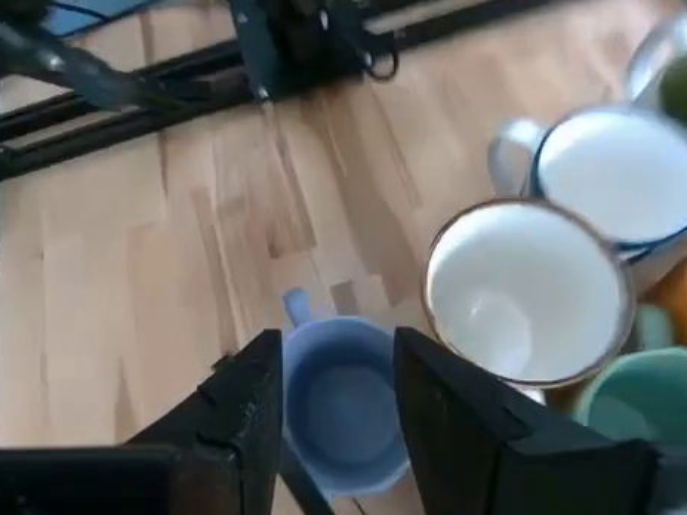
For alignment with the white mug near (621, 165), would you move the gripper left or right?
right
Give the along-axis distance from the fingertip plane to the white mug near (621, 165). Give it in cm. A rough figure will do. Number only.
16
